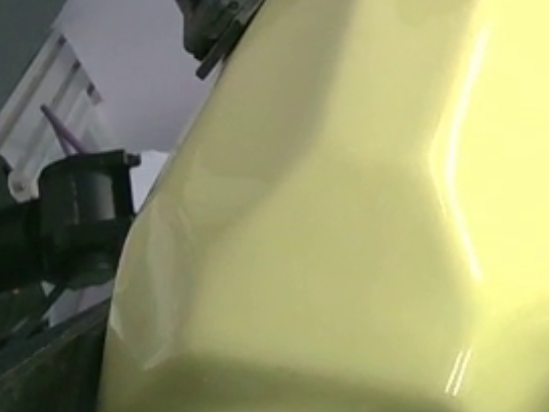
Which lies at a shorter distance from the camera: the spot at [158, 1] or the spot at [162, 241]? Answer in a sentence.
The spot at [162, 241] is nearer.
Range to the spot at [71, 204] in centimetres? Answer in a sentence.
It's roughly 57.8 centimeters from the lens.
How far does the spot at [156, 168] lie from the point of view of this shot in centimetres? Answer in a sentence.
It's 59.4 centimeters away.
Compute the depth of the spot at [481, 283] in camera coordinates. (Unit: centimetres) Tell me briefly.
9.4 centimeters or so.
